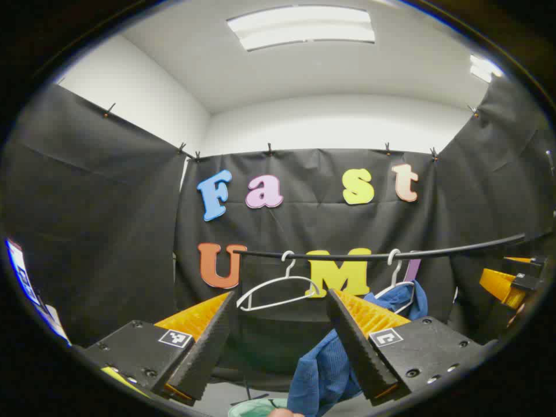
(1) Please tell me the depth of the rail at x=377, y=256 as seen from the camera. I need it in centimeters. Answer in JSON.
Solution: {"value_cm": 31.8}
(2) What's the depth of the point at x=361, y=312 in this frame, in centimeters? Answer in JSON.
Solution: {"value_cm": 10.0}
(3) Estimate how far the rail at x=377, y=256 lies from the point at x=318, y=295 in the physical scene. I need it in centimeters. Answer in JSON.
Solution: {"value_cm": 51.9}
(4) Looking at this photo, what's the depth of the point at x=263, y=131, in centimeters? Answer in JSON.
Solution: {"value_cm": 164.6}
